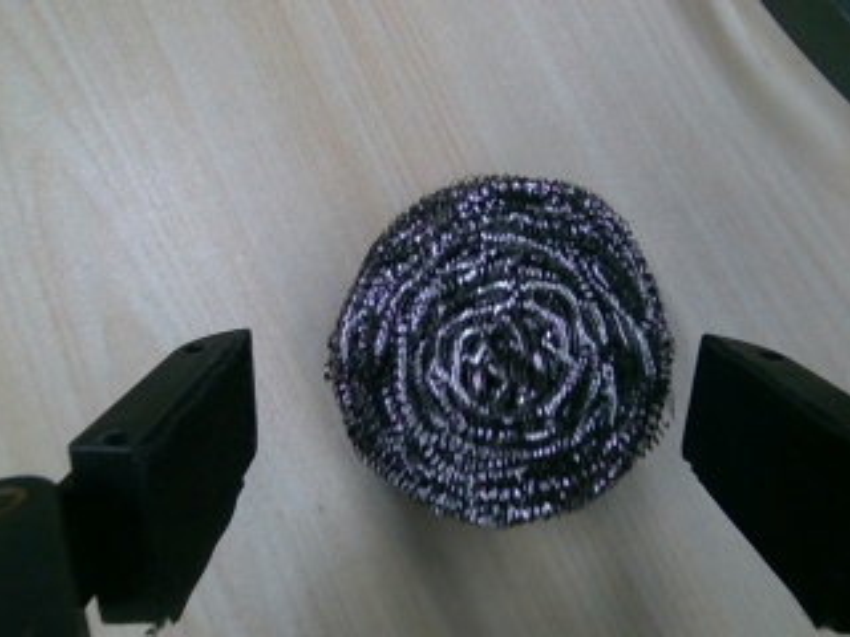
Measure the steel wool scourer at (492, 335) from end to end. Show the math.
Real size ≈ 5.8 cm
Endpoints: (440, 192), (558, 514)
Size in pixels = √((558 - 440)² + (514 - 192)²) = 343 px
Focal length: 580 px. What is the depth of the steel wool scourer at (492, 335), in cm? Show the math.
Distance = focal length × real size / size in pixels = 580 × 5.8 / 343 = 9.8 cm
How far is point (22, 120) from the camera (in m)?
0.138
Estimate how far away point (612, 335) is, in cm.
9.3
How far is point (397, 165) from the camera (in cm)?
13.3
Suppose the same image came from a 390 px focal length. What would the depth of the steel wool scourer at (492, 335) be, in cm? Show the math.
Distance = focal length × real size / size in pixels = 390 × 5.8 / 343 = 6.6 cm
